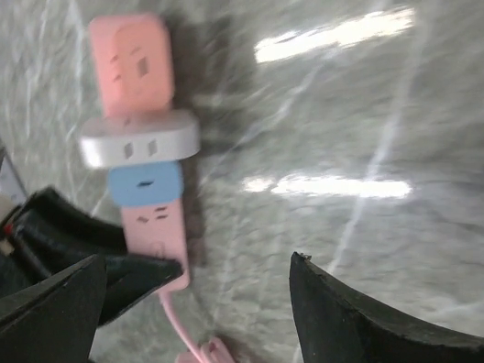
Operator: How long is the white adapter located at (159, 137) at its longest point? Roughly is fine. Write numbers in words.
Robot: Six centimetres.
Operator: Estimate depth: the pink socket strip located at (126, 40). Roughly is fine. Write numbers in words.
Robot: Eighteen centimetres.
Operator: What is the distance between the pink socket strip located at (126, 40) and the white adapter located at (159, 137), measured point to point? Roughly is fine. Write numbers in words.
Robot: Five centimetres.
